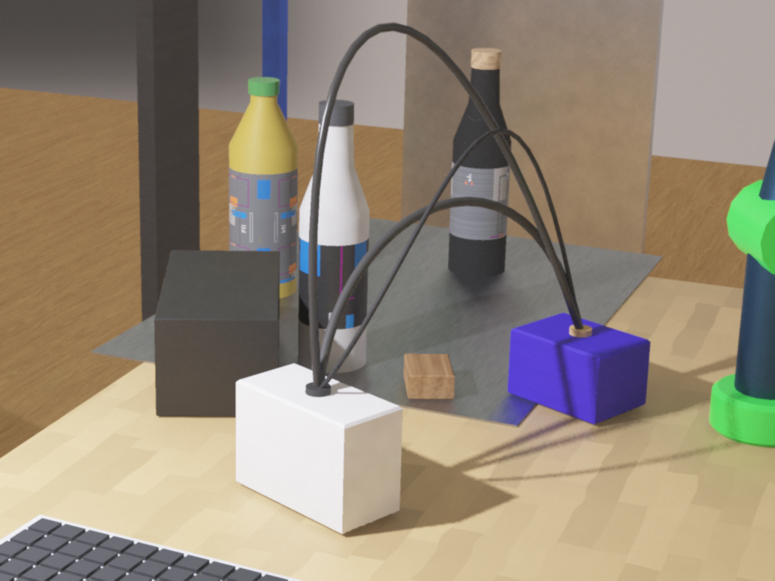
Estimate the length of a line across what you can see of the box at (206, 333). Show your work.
Actual size ≈ 9.8 cm
Endpoints: (154, 333), (278, 333)
Apparent size = 278 − 154 = 124 px
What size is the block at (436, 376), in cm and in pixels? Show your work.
Actual size ≈ 4.2 cm
Endpoints: (404, 376), (454, 376)
Apparent size = 454 − 404 = 50 px
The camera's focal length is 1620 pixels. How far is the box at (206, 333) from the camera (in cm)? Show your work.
Depth = focal length × actual size / apparent size = 1620 × 9.8 / 124 = 128.0 cm
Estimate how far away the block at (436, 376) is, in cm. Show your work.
Depth = focal length × actual size / apparent size = 1620 × 4.2 / 50 = 136.1 cm
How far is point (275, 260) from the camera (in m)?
1.435
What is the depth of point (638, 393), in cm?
134.1
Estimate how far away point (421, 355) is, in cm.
139.0
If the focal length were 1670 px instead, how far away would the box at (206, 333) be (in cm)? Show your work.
Depth = focal length × actual size / apparent size = 1670 × 9.8 / 124 = 132.0 cm
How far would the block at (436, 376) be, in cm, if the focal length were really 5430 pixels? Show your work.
Depth = focal length × actual size / apparent size = 5430 × 4.2 / 50 = 456.1 cm
